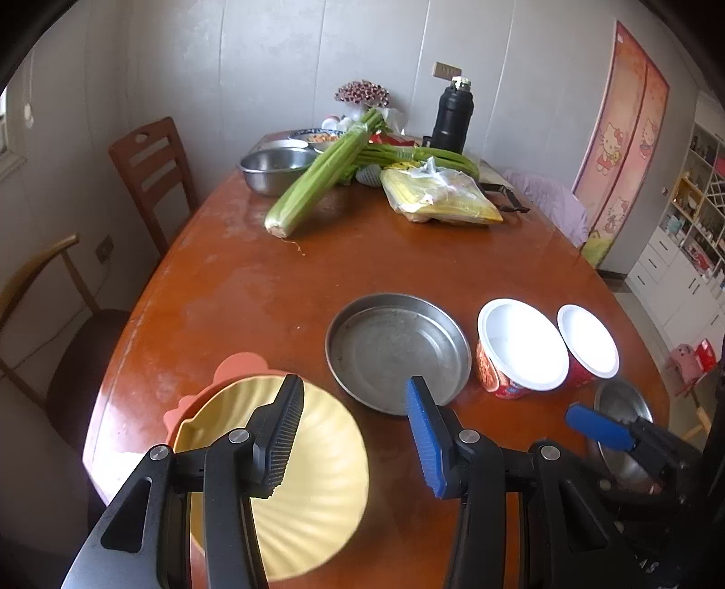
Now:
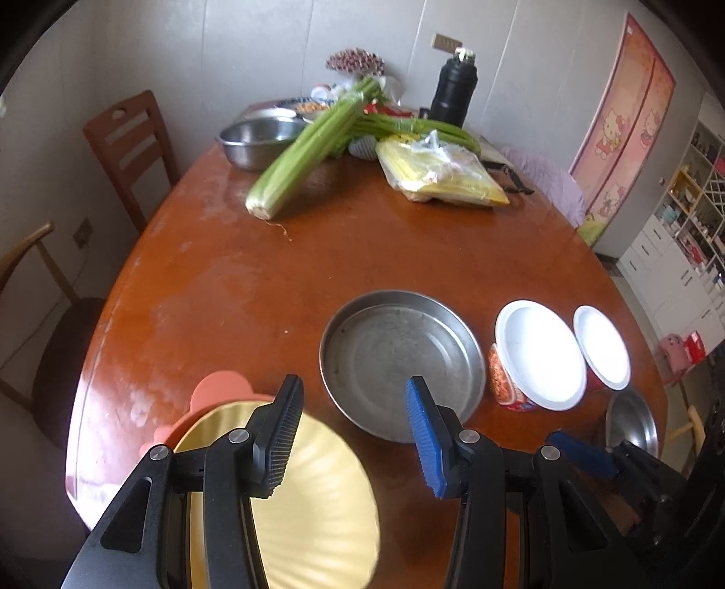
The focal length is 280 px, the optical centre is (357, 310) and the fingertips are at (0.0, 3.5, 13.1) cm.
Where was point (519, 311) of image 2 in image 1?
[501, 308]
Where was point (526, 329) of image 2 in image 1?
[508, 323]
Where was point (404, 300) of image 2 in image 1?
[400, 303]
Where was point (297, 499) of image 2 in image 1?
[299, 459]
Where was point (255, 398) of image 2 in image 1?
[271, 373]
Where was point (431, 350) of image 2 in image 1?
[424, 344]
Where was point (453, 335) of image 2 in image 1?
[443, 332]
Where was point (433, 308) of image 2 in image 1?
[427, 309]
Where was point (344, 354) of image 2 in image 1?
[347, 345]
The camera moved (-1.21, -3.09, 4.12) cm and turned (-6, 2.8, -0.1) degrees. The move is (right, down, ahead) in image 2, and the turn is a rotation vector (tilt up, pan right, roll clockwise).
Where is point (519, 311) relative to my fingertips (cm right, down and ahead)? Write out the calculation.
In image 1: (501, 308)
Lens distortion: too large to triangulate
Depth by eye ≈ 22.7 cm
Right of the camera ≈ 14.9 cm
Down from the camera ≈ 0.2 cm
Offset = (right, down, depth) − fingertips = (14.9, 0.2, 22.7) − (0.0, 3.5, 13.1) = (14.9, -3.3, 9.6) cm
Is that point where the fingertips would close? no
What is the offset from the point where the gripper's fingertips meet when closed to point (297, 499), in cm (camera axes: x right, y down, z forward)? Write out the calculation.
In image 1: (299, 459)
Lens distortion: too large to triangulate
Depth by eye ≈ 14.6 cm
Right of the camera ≈ -3.9 cm
Down from the camera ≈ 12.0 cm
Offset = (right, down, depth) − fingertips = (-3.9, 12.0, 14.6) − (0.0, 3.5, 13.1) = (-3.9, 8.5, 1.5) cm
Is that point where the fingertips would close? no
